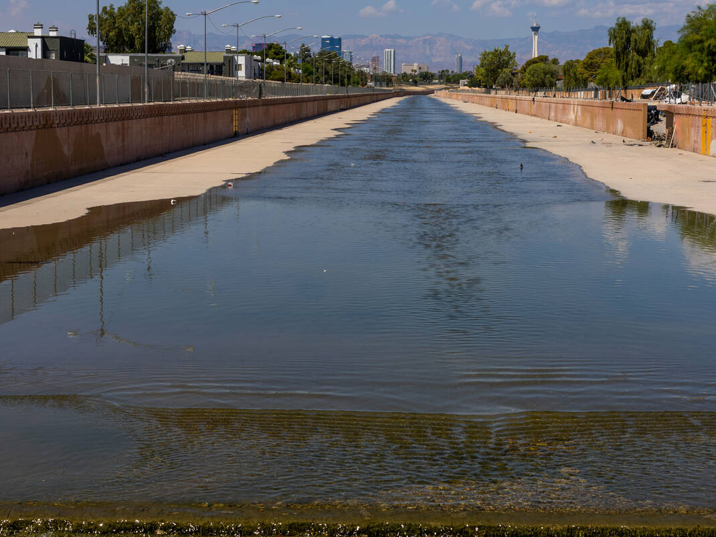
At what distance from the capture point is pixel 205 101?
1702 inches

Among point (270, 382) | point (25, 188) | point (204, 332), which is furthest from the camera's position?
point (25, 188)

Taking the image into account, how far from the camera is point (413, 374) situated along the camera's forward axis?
7.95 meters

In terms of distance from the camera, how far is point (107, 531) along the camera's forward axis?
5.04 metres

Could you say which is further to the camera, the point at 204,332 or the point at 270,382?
the point at 204,332

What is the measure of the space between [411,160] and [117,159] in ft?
33.1

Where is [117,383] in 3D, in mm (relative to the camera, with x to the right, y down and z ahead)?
(-1888, 902, 7667)

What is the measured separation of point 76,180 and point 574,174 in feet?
45.5

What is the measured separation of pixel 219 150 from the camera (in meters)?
37.7

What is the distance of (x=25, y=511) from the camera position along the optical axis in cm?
524

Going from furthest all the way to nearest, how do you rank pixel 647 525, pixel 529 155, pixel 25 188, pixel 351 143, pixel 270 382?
pixel 351 143, pixel 529 155, pixel 25 188, pixel 270 382, pixel 647 525

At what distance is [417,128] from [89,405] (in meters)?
59.1

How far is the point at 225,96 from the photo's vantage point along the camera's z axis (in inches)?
2330

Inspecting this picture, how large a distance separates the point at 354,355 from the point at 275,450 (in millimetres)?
2416

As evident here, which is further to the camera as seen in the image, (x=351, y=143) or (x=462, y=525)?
(x=351, y=143)

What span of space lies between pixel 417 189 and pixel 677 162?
42.4 ft

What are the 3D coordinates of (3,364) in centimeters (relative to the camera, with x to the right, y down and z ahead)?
(-299, 81, 826)

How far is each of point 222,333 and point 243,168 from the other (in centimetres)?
1991

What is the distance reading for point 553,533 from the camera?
4.97m

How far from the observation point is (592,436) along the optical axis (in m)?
6.50

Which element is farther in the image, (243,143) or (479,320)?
(243,143)

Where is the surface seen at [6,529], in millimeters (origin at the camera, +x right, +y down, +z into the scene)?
(-1815, 1346, 5060)

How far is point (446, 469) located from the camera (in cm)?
587
